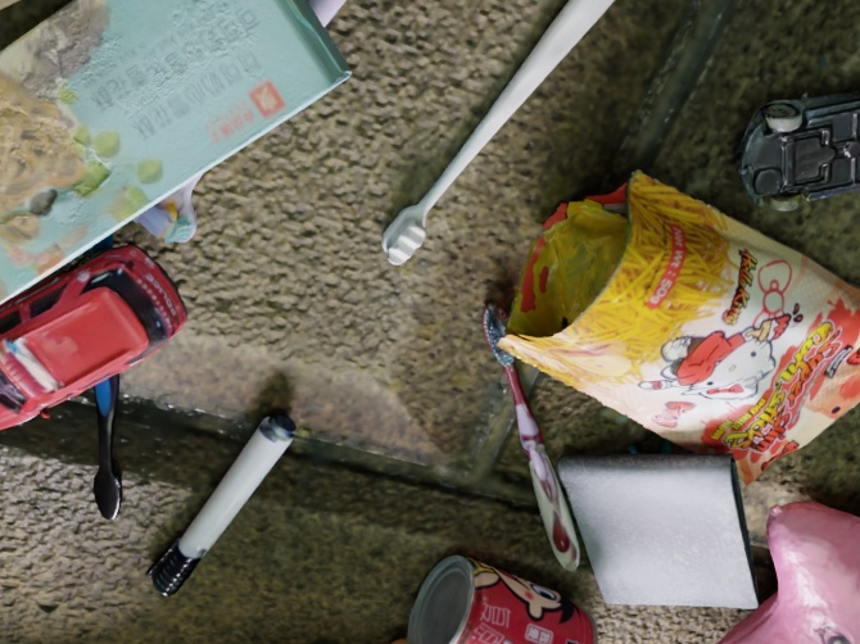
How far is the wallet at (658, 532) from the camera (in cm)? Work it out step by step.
Edges: (558, 462), (757, 605)
Real span ≈ 13.9 cm
Apparent span = √((757 − 558)² + (605 − 462)²) = 245 px
Focal length ≈ 1180 px
Distance = focal length × real span / apparent span = 1180 × 13.9 / 245 = 66.9 cm
